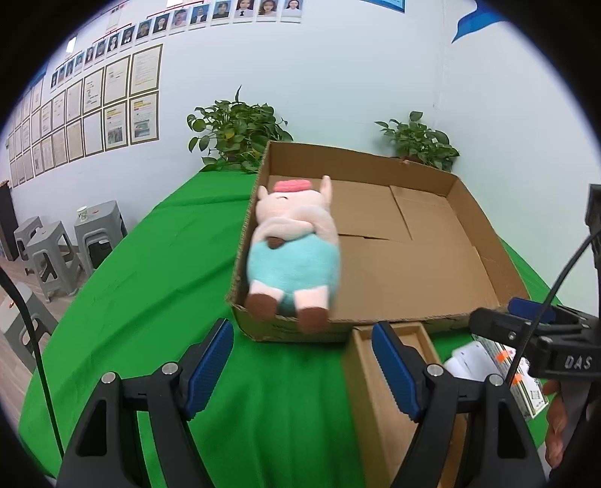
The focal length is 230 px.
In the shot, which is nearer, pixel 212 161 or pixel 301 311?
pixel 301 311

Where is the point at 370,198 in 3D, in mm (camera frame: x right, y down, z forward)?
(133, -120, 437)

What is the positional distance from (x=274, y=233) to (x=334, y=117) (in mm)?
1105

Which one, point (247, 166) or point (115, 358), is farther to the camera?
point (247, 166)

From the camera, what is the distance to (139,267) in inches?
12.51

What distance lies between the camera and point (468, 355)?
0.703 ft

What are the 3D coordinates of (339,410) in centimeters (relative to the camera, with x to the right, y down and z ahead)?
(3.5, 14.7, 18.9)

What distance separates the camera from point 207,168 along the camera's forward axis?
826 mm

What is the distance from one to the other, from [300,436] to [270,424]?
0.030 meters

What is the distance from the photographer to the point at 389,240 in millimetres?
368

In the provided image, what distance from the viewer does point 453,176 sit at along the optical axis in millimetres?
438

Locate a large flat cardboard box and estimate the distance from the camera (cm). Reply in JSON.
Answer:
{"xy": [413, 270], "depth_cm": 33.5}

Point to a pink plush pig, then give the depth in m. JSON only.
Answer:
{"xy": [293, 255], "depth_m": 0.210}

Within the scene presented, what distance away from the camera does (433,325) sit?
231 millimetres

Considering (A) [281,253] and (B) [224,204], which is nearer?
(A) [281,253]

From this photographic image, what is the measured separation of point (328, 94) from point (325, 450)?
1.299 meters

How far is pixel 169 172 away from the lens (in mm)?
1151

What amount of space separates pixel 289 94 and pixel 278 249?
1115mm

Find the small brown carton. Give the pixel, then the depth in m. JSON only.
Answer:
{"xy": [372, 399], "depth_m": 0.149}

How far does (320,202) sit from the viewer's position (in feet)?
0.819
